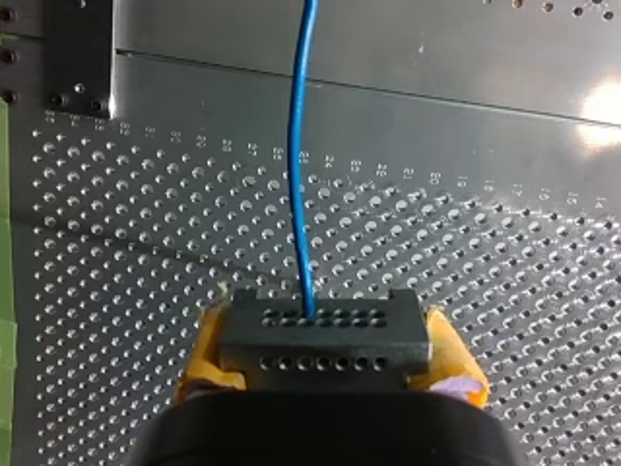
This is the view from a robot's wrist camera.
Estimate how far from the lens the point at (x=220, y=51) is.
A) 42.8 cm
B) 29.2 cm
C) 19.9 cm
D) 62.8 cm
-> A) 42.8 cm
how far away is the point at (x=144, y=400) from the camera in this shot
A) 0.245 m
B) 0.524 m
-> B) 0.524 m
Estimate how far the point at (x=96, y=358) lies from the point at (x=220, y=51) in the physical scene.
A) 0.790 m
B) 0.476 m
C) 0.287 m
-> C) 0.287 m
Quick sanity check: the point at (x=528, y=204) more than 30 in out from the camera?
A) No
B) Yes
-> A) No
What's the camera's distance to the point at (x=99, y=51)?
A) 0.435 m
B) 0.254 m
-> A) 0.435 m
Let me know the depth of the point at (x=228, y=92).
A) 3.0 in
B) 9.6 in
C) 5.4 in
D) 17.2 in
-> D) 17.2 in
